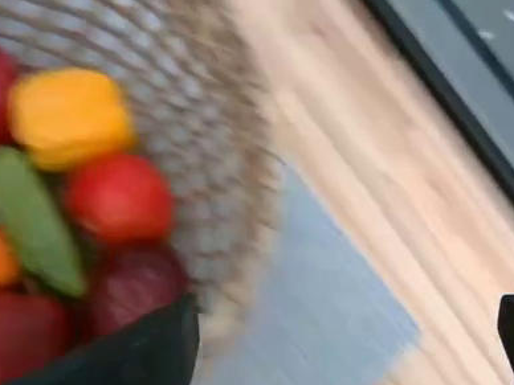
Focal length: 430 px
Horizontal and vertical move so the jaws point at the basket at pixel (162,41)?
12.6 centimeters left and 8.0 centimeters up to line up with the basket.

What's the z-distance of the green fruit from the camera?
About 29.9 centimeters from the camera.

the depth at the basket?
Its depth is about 31.7 centimeters.

